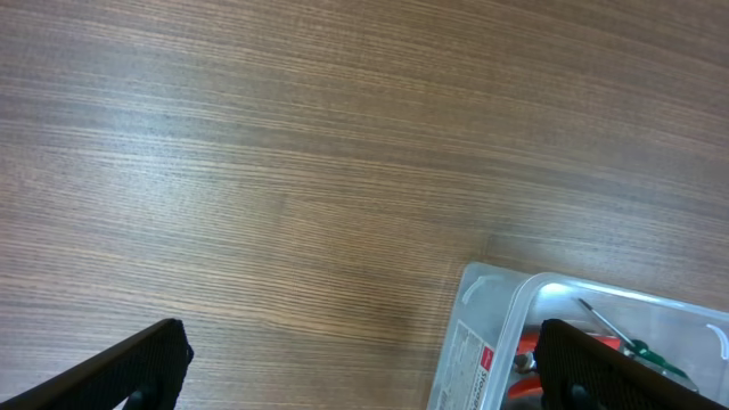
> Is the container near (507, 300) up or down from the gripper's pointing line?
Down.
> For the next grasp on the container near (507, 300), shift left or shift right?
Right.
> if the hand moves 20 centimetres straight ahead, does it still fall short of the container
No.
